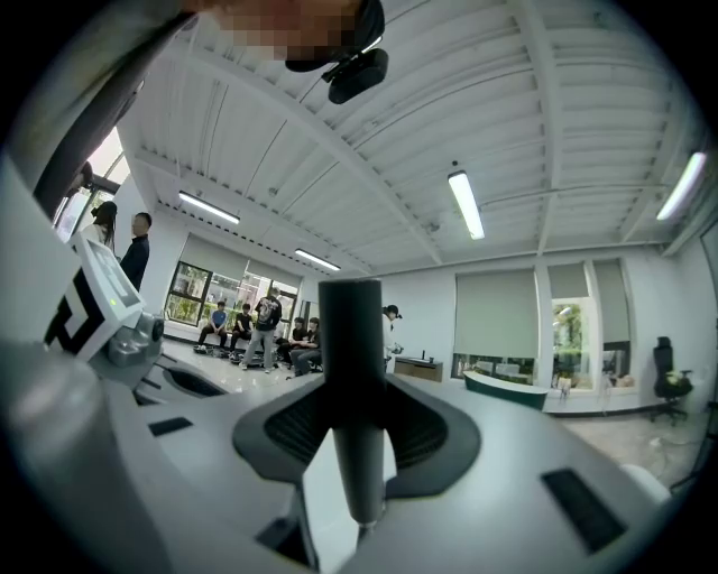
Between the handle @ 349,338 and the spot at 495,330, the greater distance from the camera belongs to the spot at 495,330.
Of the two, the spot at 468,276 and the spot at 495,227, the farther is the spot at 468,276.
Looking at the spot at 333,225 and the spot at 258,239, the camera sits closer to the spot at 333,225.
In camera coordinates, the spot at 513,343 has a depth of 2.28 metres.
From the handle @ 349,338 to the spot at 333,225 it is 3.23 metres.
